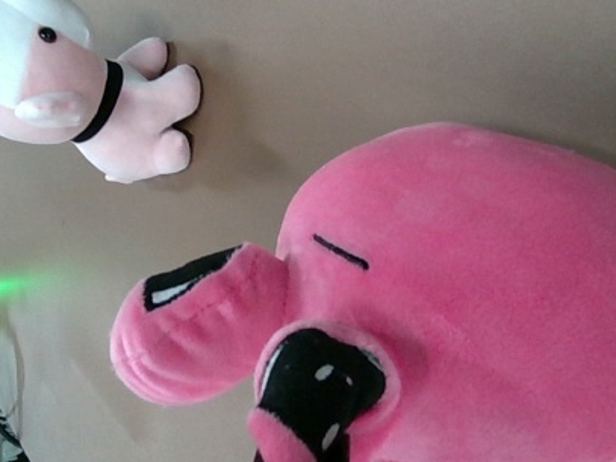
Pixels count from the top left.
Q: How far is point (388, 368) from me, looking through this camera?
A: 14.5 cm
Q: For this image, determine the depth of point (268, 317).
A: 17.3 cm
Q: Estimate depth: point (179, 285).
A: 17.0 cm
